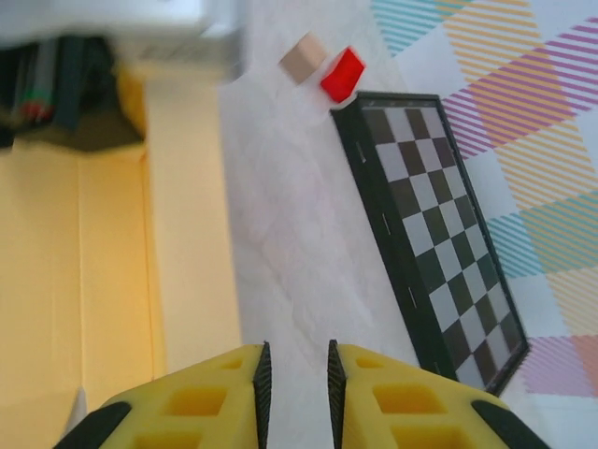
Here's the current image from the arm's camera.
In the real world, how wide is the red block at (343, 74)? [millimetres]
About 35 millimetres.
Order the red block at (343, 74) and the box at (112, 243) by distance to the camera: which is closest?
The box.
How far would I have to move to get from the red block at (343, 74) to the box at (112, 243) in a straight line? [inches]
About 11.7 inches.
